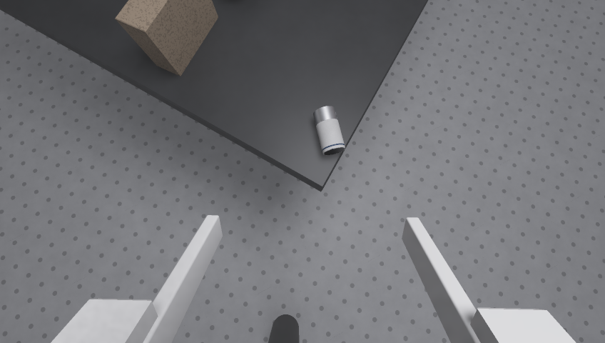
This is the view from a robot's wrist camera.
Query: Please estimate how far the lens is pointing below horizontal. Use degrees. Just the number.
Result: 78
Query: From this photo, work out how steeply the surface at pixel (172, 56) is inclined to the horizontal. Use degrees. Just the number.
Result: 90
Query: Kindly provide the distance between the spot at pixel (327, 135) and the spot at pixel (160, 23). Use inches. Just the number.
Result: 8
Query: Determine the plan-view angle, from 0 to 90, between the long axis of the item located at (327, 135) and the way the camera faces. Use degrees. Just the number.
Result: 17
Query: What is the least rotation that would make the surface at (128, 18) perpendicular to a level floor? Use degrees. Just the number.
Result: 89
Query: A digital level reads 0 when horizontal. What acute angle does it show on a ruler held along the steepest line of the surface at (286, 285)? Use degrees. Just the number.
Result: 0
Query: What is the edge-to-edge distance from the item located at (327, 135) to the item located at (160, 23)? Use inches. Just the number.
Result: 7
